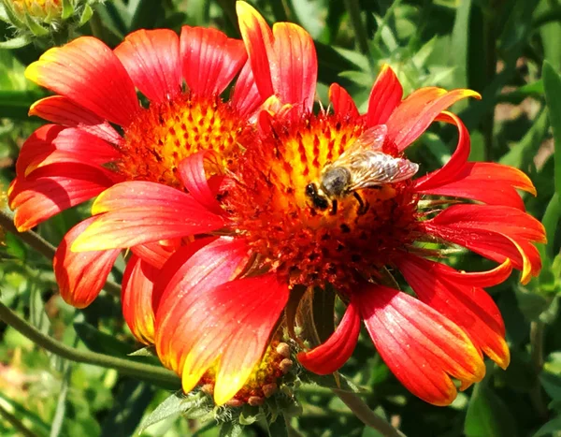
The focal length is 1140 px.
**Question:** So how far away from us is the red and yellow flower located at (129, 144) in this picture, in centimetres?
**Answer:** 17.8 cm

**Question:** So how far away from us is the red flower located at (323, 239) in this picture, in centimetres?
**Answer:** 15.2 cm

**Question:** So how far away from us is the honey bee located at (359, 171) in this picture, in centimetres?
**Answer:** 15.1 cm

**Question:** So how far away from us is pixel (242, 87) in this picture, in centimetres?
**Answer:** 19.0 cm

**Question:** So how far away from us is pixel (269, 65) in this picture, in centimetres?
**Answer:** 17.7 cm

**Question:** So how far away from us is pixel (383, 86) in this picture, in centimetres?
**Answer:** 17.2 cm

